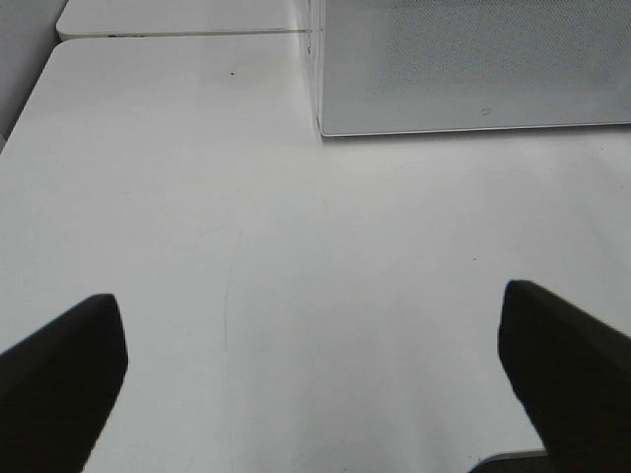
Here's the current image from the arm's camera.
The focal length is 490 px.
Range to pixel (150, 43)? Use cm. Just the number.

68.1

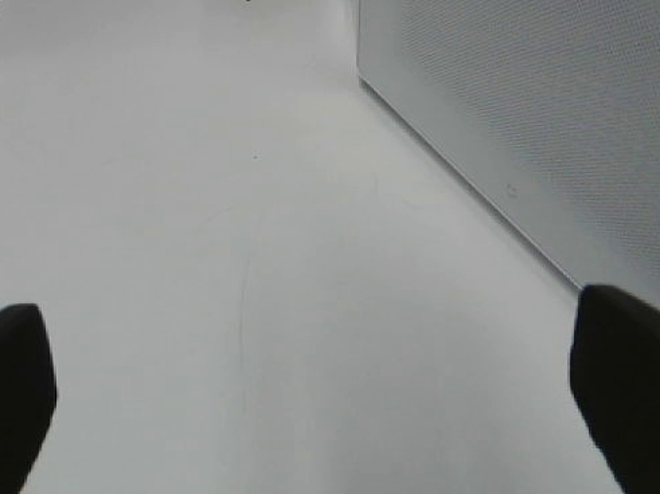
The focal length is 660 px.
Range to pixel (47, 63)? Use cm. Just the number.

57.4

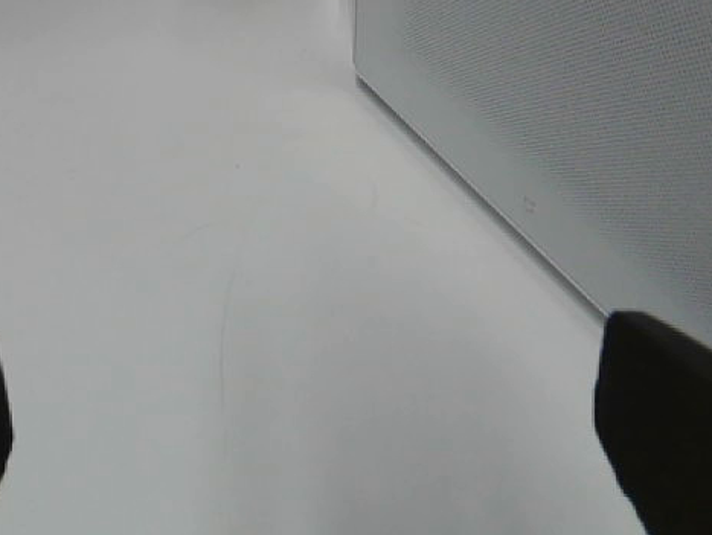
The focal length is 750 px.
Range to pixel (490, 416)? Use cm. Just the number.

39.8

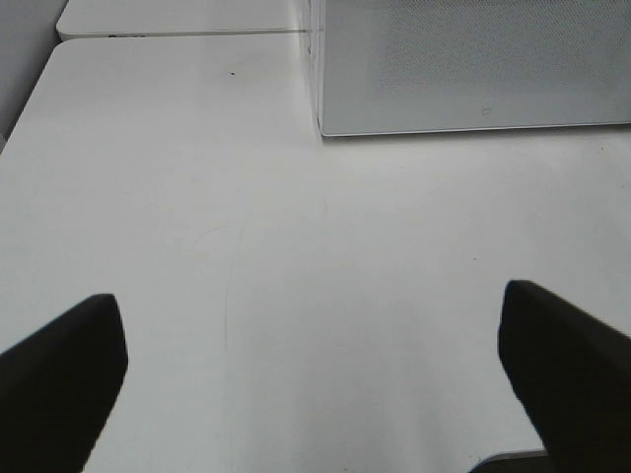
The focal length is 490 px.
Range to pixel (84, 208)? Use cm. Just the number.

47.7

